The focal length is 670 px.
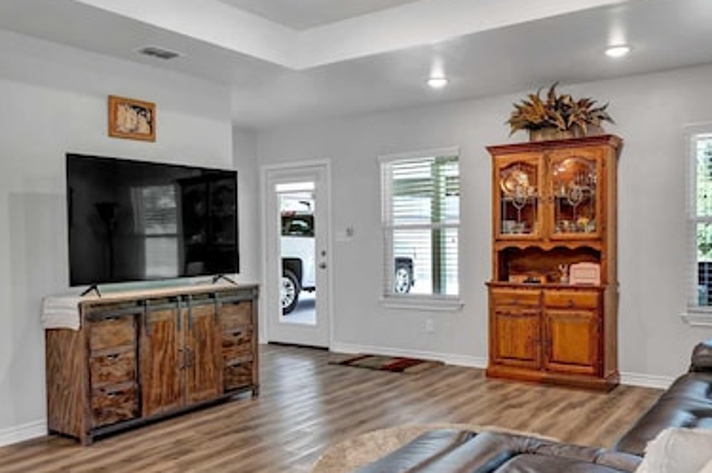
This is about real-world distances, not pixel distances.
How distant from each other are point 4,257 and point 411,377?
10.6ft

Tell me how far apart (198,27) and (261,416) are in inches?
99.9

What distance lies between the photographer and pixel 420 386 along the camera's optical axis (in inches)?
209

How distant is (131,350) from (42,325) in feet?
1.89

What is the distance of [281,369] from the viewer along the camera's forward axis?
6.17 meters

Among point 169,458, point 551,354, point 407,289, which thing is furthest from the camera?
point 407,289

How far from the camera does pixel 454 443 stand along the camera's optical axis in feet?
7.14

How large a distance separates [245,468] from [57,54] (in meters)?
2.82

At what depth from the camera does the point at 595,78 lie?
541cm

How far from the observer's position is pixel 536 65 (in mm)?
4967

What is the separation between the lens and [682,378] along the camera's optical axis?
3246 mm

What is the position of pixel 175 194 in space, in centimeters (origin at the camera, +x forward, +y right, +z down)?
(476, -126, -29)

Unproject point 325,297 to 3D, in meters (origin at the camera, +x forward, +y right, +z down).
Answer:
(7.24, -0.32, 0.66)

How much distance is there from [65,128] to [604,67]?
3829 mm

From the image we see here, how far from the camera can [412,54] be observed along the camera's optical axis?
461 centimetres

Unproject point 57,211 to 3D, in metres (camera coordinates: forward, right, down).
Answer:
(4.30, -1.88, -0.15)

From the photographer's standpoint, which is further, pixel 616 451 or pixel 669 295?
pixel 669 295

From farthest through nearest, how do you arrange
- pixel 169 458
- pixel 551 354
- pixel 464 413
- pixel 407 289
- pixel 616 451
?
pixel 407 289, pixel 551 354, pixel 464 413, pixel 169 458, pixel 616 451

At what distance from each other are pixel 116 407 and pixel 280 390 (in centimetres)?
149

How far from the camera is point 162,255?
15.3 ft

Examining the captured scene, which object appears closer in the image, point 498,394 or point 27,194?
point 27,194

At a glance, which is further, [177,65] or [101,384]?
[177,65]

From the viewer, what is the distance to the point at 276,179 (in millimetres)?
7613
